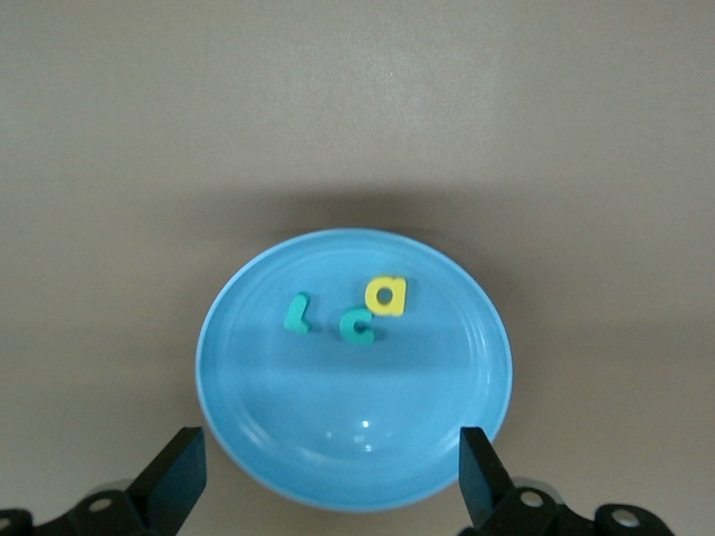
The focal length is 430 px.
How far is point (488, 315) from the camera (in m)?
0.258
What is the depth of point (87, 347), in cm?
29.5
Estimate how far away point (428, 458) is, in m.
0.297
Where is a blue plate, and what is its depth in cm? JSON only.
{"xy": [343, 424], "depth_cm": 30.1}
